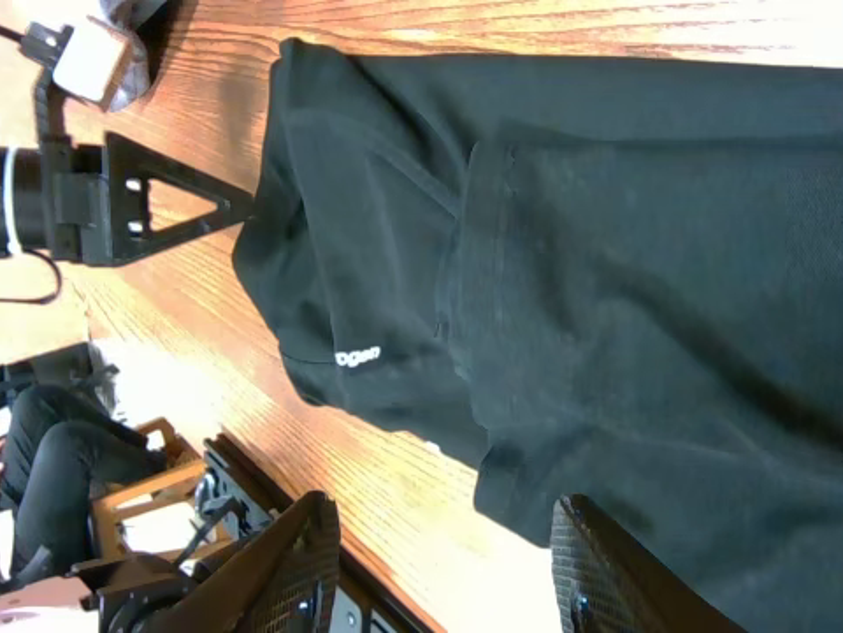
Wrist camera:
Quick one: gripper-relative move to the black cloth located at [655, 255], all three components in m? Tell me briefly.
Head 0.081 m right, 0.001 m up and 0.136 m forward.
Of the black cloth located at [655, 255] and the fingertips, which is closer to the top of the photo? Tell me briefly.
The black cloth located at [655, 255] is nearer the top of the photo than the fingertips.
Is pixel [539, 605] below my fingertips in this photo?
Yes.
